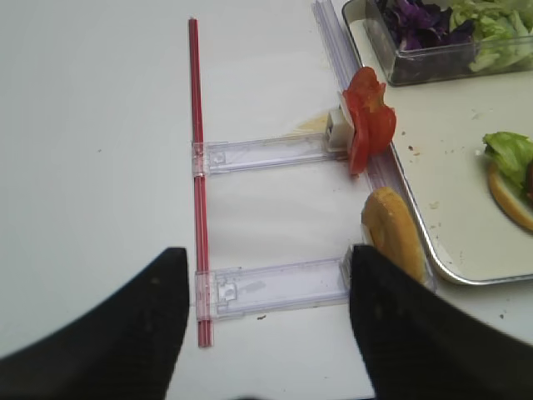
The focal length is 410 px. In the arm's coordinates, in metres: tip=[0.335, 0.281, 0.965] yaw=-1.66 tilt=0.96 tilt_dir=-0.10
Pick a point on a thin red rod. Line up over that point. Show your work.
Thin red rod: pixel (197, 192)
Going straight down, the gripper lands at: (262, 380)
Gap right in the picture ≈ -0.060 m
Gap up in the picture ≈ 0.159 m
Picture right, in the arm's axes = (cos(yaw), sin(yaw)) = (cos(-1.66), sin(-1.66)) = (-0.089, -0.996)
Picture up, in the arm's axes = (-sin(yaw), cos(yaw)) = (0.996, -0.089)
Move = gap right × picture right + gap up × picture up = -0.060 × (-0.089, -0.996) + 0.159 × (0.996, -0.089) = (0.164, 0.046) m
Goal = tip + move = (0.335, 0.281) + (0.164, 0.046) = (0.499, 0.327) m
Length of the move = √(0.164² + 0.046²) = 0.170 m
Lined up before moving (within 0.02 m)? 0.170 ≥ 0.02, so no
